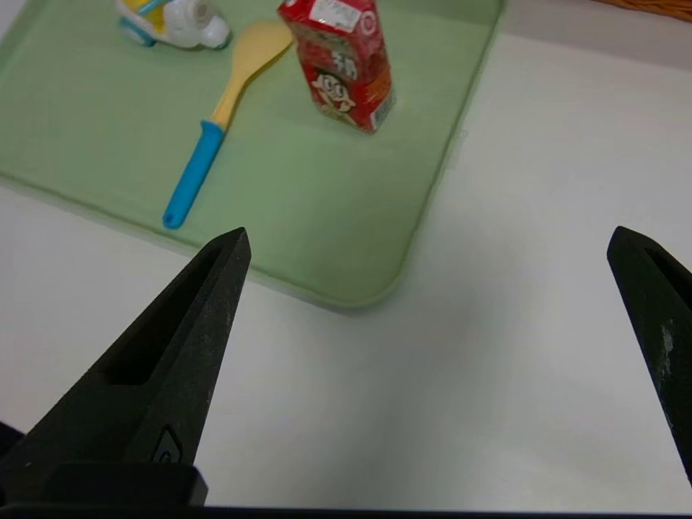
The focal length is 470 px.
point-to-point distance the spot at pixel (251, 402)–the carton near (343, 64)	20 cm
the carton near (343, 64) z-depth	26 cm
the spot at pixel (679, 122) camera depth	28 cm
the spot at pixel (27, 120) z-depth	39 cm
the spot at pixel (47, 475) depth (from camera)	6 cm
depth to the spot at pixel (286, 437)	27 cm
depth of the spot at pixel (251, 402)	28 cm
the spot at pixel (509, 334) → the spot at pixel (286, 437) length	14 cm
